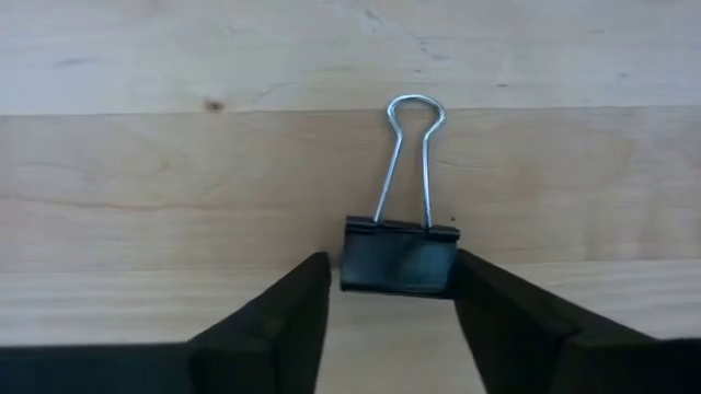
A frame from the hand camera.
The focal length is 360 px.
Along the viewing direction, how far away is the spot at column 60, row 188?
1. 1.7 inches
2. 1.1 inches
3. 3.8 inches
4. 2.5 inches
3
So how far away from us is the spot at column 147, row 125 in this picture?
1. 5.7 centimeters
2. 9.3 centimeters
2
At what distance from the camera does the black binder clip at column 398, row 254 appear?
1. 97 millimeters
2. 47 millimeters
1
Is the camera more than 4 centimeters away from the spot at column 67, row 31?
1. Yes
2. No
1
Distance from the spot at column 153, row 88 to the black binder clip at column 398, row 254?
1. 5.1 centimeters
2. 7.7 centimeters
2
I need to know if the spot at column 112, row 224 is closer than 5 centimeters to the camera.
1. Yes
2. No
2
